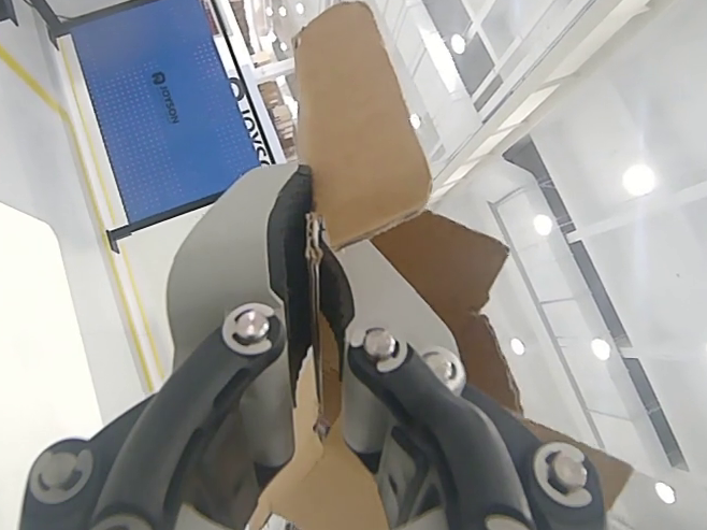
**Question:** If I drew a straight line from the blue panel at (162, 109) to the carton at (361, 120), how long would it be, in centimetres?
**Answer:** 335.8 centimetres

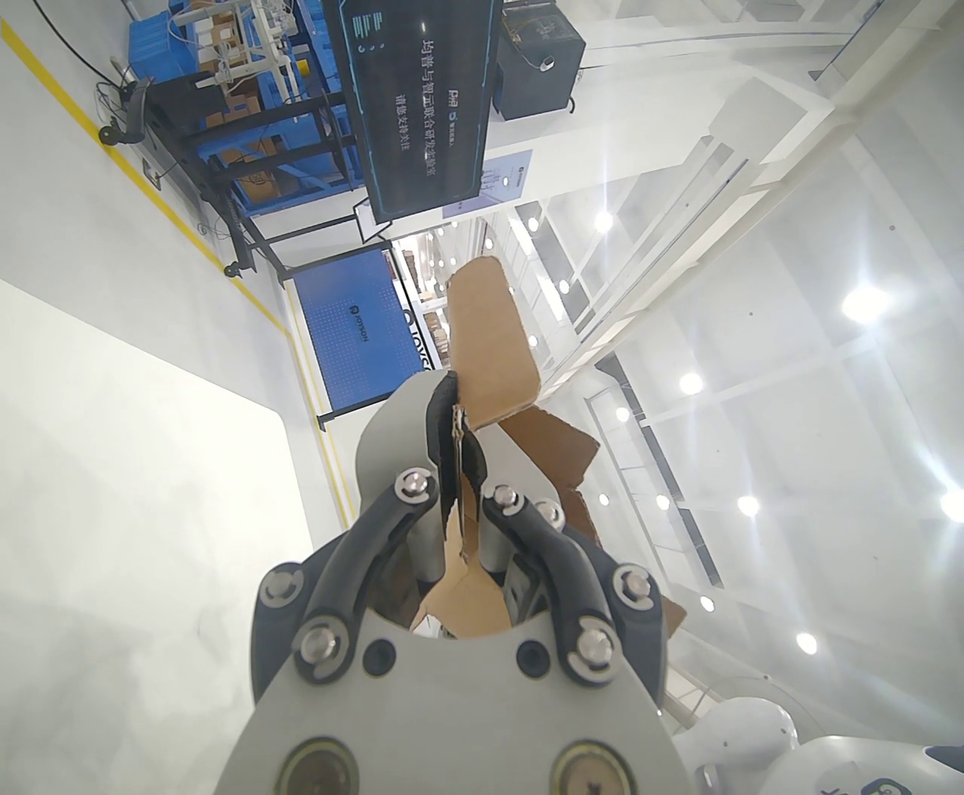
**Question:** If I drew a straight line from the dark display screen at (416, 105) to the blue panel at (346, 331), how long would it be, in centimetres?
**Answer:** 190.0 centimetres

